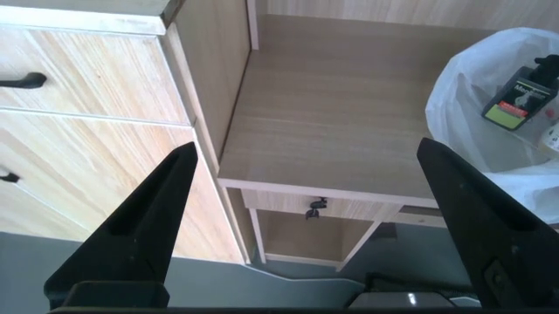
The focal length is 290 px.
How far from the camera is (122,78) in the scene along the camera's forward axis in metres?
0.30

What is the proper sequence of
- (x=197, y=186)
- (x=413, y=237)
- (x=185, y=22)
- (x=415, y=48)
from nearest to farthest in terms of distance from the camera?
(x=185, y=22) < (x=197, y=186) < (x=415, y=48) < (x=413, y=237)

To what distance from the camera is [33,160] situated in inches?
19.57

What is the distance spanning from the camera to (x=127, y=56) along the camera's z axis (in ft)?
0.91

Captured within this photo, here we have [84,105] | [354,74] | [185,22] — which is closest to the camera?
[185,22]

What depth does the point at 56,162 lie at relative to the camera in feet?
1.61

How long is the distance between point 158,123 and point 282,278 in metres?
0.81

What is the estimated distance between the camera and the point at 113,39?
0.26m

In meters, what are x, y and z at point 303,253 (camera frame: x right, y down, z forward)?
(0.085, 0.299, 0.954)

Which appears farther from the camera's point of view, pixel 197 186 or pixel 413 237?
pixel 413 237

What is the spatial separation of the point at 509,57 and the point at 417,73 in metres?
0.15

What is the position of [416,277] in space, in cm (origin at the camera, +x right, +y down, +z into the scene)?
(48.8, 40.5, 101.5)

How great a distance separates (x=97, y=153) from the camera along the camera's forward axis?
446mm

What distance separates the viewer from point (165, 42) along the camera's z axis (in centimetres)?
26.7

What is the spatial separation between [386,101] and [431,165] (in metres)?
0.45

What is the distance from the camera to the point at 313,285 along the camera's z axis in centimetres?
99.9

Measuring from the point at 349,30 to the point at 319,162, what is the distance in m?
0.37

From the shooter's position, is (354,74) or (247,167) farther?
(354,74)

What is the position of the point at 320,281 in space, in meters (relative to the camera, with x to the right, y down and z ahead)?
(0.151, 0.413, 1.007)

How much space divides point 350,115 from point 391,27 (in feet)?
1.00

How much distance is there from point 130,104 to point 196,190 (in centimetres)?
21.6

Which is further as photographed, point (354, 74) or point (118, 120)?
point (354, 74)

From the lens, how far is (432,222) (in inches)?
21.42
